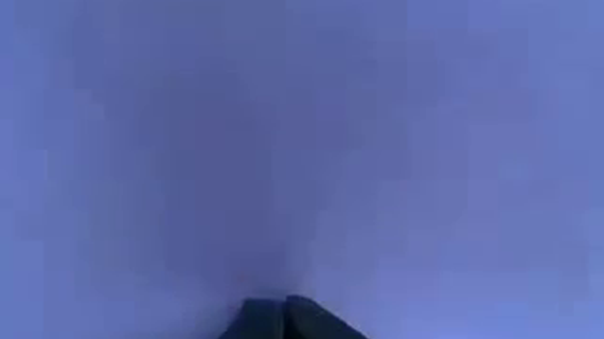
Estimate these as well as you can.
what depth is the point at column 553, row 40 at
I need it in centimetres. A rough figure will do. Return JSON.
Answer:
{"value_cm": 12}
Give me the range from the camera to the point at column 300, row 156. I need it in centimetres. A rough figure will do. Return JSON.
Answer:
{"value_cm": 11}
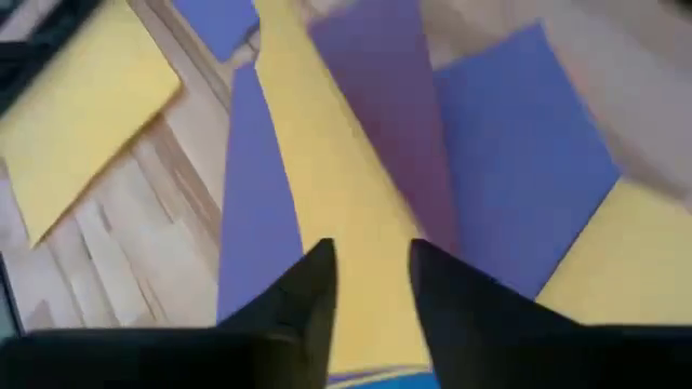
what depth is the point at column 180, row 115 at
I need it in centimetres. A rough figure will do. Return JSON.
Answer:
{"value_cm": 42}
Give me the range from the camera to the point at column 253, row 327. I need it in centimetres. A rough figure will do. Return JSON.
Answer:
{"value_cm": 6}
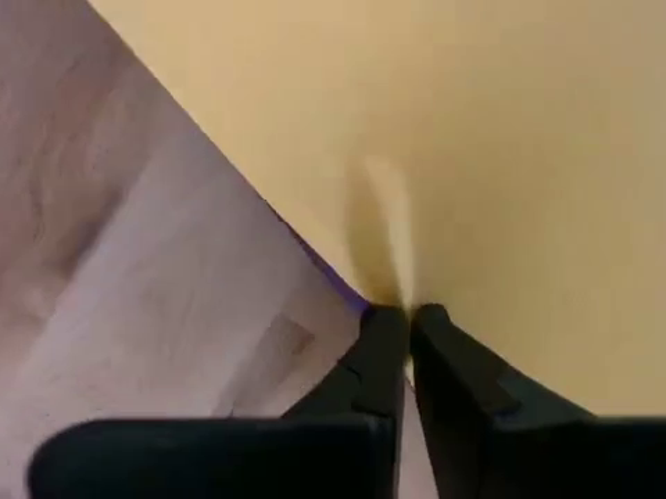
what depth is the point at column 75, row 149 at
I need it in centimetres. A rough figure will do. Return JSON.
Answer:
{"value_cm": 10}
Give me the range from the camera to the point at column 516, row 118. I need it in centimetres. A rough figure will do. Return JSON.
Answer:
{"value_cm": 11}
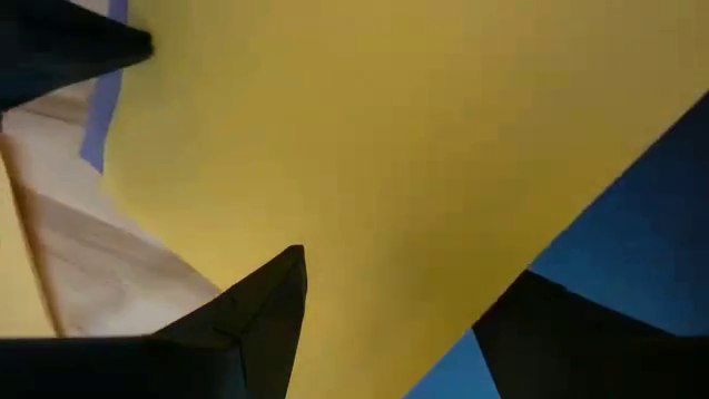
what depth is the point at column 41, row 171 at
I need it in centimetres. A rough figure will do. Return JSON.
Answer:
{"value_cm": 29}
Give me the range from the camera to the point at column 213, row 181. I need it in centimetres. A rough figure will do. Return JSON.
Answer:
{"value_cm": 19}
